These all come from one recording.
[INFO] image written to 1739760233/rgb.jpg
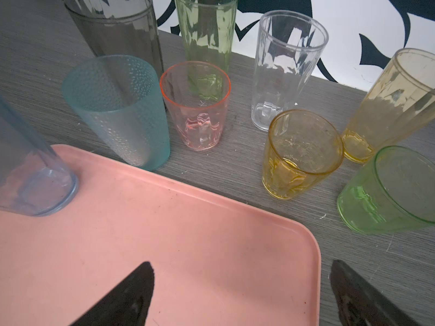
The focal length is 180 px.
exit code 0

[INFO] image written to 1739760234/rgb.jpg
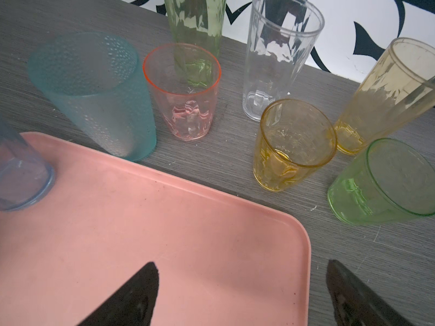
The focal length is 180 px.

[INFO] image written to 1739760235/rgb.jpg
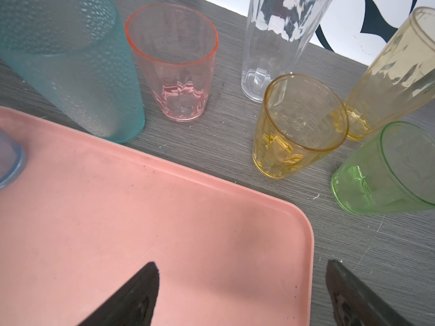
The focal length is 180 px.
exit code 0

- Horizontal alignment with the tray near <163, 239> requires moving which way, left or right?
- Left, I think.
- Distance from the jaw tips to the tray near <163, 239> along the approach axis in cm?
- Looks like 6.9 cm.
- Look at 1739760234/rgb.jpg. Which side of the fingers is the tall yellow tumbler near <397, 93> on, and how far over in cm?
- 17.9 cm to the right, approximately.
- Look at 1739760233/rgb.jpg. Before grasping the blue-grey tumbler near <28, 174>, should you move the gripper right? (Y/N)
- N
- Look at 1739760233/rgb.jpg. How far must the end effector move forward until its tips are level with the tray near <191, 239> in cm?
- 9.4 cm more.
